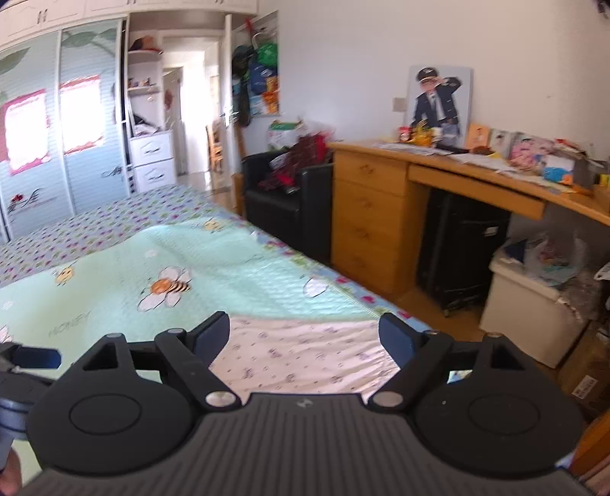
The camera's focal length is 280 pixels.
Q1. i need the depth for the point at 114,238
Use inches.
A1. 34.8

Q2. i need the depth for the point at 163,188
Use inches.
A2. 58.0

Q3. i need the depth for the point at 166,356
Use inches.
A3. 2.8

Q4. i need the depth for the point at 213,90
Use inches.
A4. 113.2

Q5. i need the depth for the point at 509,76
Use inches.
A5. 35.7

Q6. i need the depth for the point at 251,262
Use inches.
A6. 27.5

